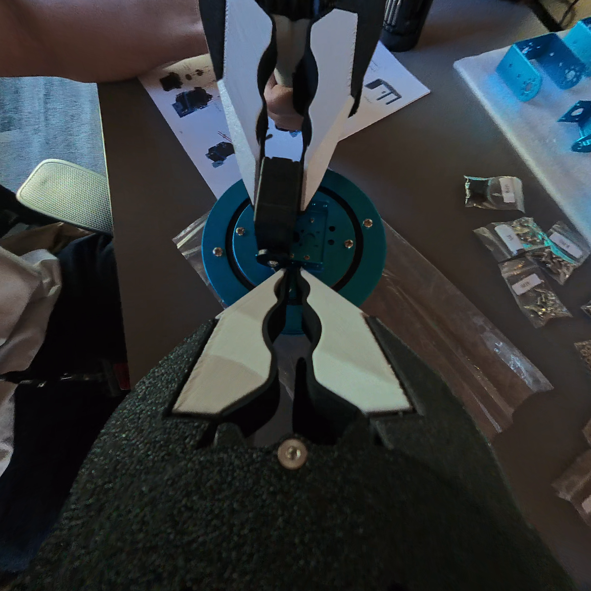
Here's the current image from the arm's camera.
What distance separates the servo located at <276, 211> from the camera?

about 12.0 cm

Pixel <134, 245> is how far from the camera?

about 24.5 cm

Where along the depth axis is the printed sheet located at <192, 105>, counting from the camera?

about 29.2 cm

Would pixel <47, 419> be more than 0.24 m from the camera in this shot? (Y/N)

Y

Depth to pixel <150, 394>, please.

about 6.8 cm

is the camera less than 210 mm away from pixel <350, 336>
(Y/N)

Y

